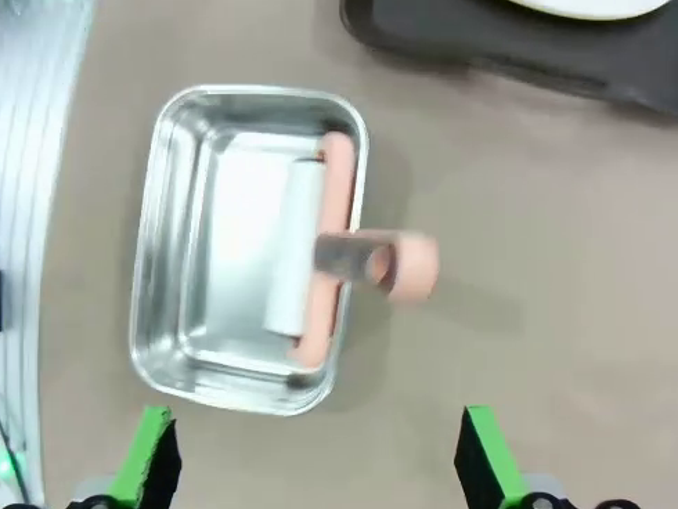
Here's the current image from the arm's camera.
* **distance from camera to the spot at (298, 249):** 28.2 cm.
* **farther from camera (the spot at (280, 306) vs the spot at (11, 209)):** The spot at (11, 209).
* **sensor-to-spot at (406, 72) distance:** 32.6 cm.
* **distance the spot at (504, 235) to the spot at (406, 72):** 12.8 cm.
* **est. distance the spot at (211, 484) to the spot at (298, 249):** 19.6 cm.
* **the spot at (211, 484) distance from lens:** 33.8 cm.
